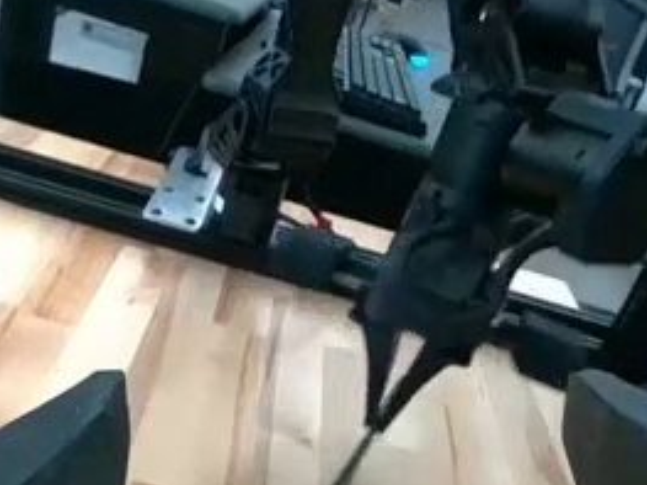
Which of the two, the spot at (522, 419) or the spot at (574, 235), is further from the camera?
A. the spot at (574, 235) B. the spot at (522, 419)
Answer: B
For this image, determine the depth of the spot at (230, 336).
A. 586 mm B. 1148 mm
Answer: A
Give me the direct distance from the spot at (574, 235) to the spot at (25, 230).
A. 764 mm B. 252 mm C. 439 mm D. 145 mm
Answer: C
